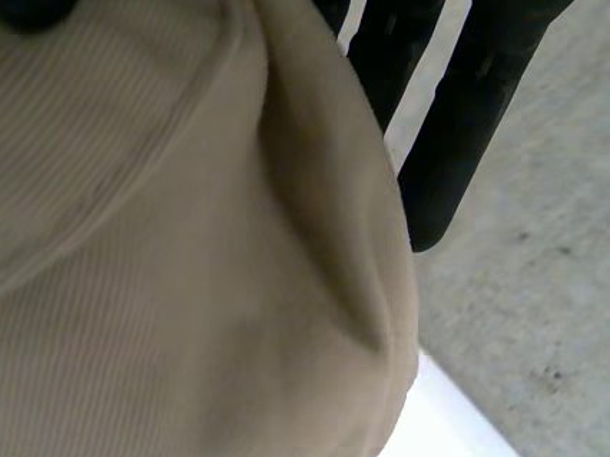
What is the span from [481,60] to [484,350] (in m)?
0.511

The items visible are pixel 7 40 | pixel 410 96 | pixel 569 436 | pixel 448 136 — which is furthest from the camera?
pixel 410 96

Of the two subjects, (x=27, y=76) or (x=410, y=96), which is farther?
(x=410, y=96)

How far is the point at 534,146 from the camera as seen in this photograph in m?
0.598

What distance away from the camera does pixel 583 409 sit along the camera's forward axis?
53.9 centimetres

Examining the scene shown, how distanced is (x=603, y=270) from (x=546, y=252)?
0.050 metres

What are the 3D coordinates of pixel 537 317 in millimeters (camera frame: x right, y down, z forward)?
(222, 86, 568)

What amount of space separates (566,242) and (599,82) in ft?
0.528

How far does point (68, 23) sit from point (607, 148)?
599 mm

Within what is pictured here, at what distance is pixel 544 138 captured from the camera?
59.6cm

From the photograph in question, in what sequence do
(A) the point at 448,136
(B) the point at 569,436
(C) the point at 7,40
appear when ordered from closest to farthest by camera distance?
1. (C) the point at 7,40
2. (A) the point at 448,136
3. (B) the point at 569,436

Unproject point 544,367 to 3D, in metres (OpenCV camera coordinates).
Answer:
(0.225, 0.132, 0.557)

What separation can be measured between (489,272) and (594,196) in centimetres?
11.9

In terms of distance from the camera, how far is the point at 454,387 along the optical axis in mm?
572

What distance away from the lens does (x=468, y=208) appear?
615 millimetres

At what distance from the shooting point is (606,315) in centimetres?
54.5

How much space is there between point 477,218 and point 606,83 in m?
0.174

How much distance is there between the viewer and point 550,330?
562 mm

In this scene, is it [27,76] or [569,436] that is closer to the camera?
[27,76]

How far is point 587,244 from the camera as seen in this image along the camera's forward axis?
22.12 inches

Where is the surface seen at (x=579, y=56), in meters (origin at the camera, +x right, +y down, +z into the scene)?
(0.272, -0.171, 0.595)

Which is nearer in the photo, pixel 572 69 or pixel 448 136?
pixel 448 136

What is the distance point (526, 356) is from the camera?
0.566 meters
